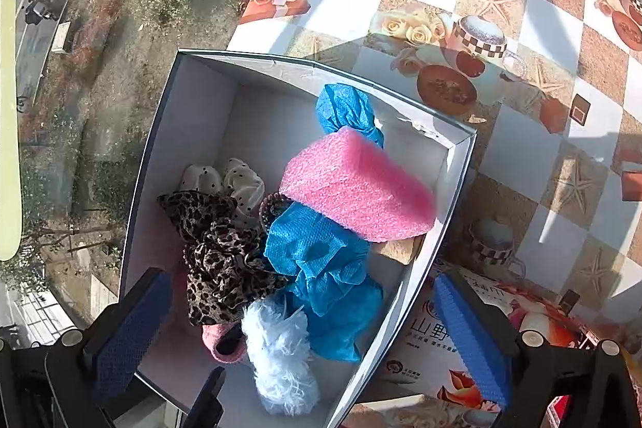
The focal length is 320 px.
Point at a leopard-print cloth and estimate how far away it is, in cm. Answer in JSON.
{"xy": [231, 274], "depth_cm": 21.0}
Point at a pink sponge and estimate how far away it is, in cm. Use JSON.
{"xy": [343, 177], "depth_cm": 14.6}
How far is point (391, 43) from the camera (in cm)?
24.9
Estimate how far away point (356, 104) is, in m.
0.188
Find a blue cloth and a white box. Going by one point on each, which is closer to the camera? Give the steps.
Blue cloth: pixel (340, 104), depth: about 19.1 cm
White box: pixel (246, 107), depth: about 28.8 cm
Depths: 19.1 < 28.8
Answer: blue cloth
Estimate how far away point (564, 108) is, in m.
0.202
